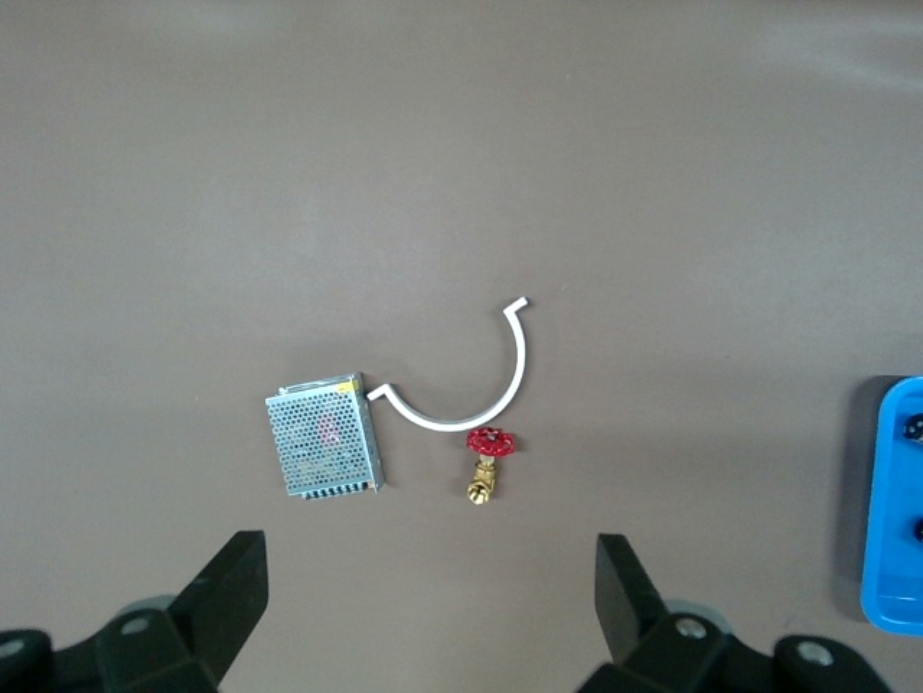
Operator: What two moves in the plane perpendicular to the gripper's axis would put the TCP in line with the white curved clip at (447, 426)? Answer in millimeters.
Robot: left 10 millimeters, down 55 millimeters
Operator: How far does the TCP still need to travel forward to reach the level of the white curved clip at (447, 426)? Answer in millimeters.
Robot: around 433 millimeters
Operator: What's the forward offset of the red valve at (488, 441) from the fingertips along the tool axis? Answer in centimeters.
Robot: around 41.5 centimeters
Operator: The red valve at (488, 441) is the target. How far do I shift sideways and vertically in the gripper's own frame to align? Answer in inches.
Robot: right 1.3 inches, down 2.6 inches
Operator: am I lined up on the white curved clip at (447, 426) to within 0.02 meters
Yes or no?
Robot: no
